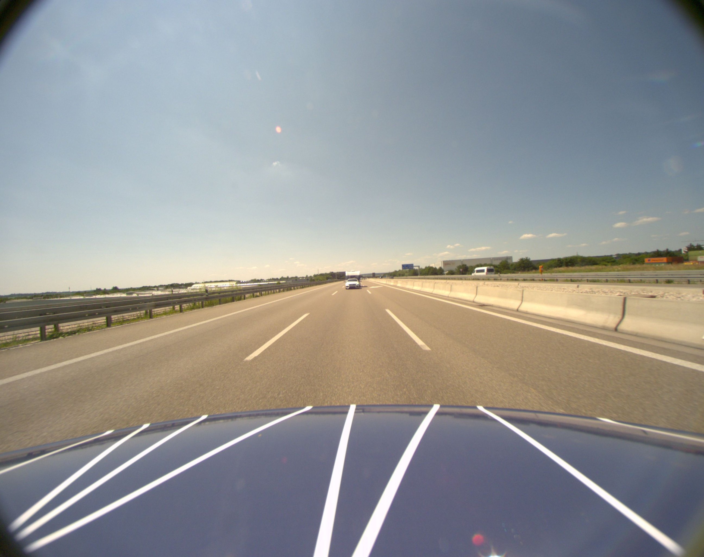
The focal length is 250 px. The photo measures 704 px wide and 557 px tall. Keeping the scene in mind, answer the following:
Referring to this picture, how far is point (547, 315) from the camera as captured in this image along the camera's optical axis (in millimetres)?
8063

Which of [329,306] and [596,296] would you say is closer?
[596,296]

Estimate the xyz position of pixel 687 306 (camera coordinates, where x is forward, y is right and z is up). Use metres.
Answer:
(5.46, 7.39, -0.57)

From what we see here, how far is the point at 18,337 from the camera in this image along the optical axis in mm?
7786

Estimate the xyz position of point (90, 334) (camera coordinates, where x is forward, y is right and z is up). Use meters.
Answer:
(8.66, -9.22, -1.88)

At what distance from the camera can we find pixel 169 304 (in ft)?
40.8

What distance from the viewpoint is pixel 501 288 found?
12402 millimetres

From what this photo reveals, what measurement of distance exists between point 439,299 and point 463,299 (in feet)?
6.43

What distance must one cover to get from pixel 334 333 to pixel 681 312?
7.50 metres

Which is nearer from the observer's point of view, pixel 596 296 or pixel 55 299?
pixel 596 296

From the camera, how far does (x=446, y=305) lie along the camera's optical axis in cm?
1280

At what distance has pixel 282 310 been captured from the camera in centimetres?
1337

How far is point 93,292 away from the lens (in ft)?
212

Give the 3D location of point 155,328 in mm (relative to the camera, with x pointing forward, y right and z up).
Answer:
(9268, -7427, -1776)

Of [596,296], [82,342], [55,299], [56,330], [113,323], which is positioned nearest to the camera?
[82,342]

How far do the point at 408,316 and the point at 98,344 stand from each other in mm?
9826

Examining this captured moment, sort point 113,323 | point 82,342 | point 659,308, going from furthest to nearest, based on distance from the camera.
point 113,323 → point 82,342 → point 659,308

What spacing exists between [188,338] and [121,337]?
8.07 feet

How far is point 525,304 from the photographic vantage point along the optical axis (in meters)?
9.24

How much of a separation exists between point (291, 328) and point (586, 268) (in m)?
52.4

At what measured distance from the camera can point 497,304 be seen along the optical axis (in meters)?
10.8

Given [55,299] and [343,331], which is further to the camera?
[55,299]

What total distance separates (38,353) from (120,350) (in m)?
2.09
